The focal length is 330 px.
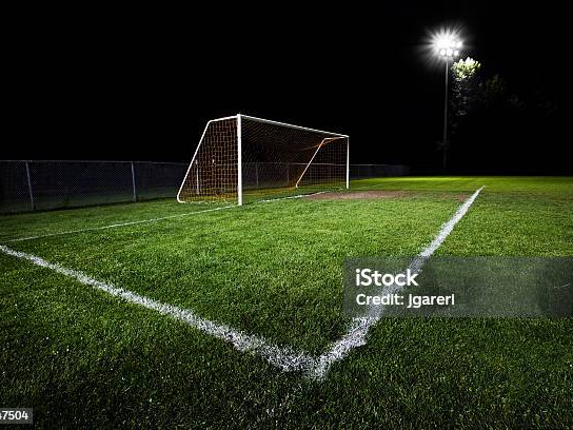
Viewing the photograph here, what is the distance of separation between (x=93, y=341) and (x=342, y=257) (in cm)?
245

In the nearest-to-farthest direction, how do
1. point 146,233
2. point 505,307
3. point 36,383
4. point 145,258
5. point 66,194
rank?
point 36,383, point 505,307, point 145,258, point 146,233, point 66,194

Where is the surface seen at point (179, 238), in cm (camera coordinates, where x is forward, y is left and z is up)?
(475, 152, -34)

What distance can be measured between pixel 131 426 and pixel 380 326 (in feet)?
4.79

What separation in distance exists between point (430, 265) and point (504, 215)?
4.16 metres

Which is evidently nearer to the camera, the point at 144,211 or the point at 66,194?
the point at 144,211

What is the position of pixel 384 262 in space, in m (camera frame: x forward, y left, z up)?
(3.42, -1.00, -0.49)

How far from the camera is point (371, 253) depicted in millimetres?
3792

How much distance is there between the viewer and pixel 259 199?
35.0 ft

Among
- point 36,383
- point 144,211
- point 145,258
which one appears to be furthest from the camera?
point 144,211

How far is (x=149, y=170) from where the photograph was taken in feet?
55.2

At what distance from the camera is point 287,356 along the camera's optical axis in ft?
5.91

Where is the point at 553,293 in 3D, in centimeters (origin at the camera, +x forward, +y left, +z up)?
(256, -203, -60)

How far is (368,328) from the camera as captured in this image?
2.11m

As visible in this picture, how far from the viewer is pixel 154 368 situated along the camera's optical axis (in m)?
1.72

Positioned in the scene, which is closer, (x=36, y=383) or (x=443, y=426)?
(x=443, y=426)

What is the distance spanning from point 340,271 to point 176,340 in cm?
171

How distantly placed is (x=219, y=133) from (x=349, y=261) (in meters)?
9.59

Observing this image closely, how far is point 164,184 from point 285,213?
37.4ft

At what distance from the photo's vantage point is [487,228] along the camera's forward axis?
202 inches

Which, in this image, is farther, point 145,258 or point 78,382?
point 145,258

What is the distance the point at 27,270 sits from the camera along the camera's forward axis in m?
3.35

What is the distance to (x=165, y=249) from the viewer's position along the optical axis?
4.13 m
